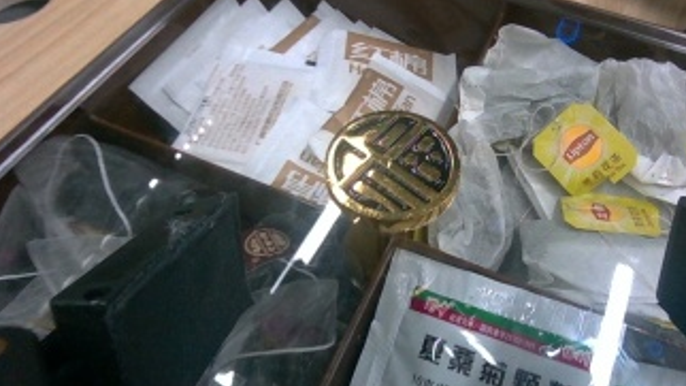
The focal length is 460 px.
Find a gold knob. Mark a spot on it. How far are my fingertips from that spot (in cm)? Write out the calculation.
Where the fingertips would meet: at (448, 229), depth ≈ 11.4 cm
Gold knob: at (395, 169), depth ≈ 11.1 cm
Ahead = object depth − fingertip depth = 11.1 − 11.4 = -0.3 cm
Right of the fingertips ≈ -1.3 cm
Down from the fingertips ≈ -1.4 cm
Distance = √(ahead² + right² + down²) = √((-0.3)² + (-1.3)² + (-1.4)²) = 1.9 cm
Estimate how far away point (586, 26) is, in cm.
19.6
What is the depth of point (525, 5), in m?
0.199
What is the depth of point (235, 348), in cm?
12.3
